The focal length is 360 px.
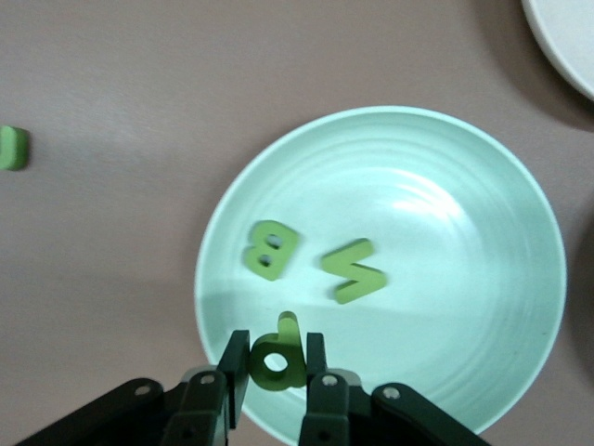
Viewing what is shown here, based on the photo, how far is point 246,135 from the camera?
0.204 meters

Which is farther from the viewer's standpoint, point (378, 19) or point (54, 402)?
point (54, 402)

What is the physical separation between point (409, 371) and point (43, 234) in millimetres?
234

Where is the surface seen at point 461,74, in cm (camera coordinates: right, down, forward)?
(9.1, -8.6, 20.1)

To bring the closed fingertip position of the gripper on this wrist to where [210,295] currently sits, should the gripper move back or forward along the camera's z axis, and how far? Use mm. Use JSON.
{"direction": "forward", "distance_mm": 30}

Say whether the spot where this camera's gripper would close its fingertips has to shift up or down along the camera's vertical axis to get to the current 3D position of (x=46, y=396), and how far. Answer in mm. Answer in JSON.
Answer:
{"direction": "down", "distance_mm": 44}

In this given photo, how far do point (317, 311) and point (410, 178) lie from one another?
0.304 feet

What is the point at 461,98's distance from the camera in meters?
0.203

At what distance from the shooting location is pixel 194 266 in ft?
0.704

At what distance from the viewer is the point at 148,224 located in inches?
8.28

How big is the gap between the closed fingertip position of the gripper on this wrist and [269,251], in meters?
0.060

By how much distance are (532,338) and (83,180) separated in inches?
10.76

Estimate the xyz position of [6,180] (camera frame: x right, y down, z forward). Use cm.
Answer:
(-16.8, -2.7, 20.5)

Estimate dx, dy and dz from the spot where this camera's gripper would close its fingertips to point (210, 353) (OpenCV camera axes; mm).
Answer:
(-38, 5, 27)

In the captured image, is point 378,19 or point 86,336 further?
point 86,336

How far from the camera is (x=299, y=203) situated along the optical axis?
0.201m

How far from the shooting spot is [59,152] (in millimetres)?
203

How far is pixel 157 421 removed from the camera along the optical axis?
107 mm

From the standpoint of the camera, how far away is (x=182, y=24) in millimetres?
195

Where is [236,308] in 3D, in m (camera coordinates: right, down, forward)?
(-0.036, 0.046, 0.205)

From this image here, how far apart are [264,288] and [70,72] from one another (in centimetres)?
16.2

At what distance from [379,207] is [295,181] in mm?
50

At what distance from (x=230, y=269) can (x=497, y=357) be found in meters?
0.164

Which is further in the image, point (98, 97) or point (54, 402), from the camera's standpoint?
point (54, 402)

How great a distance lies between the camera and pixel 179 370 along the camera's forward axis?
22.4 centimetres
